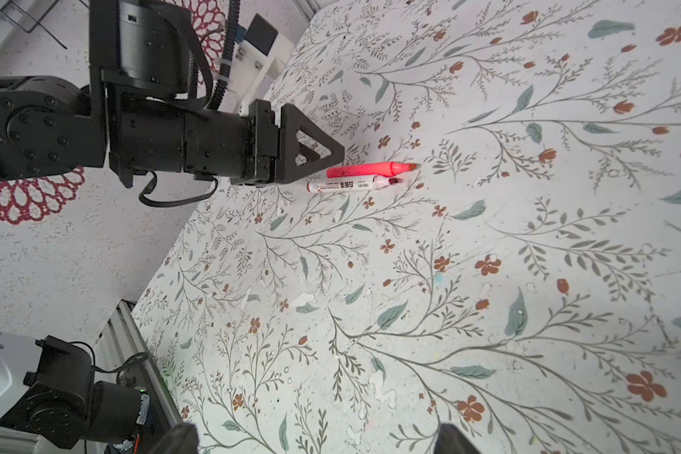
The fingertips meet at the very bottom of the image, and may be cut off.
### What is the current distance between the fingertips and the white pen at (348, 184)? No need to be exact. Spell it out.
Thirty-one centimetres.

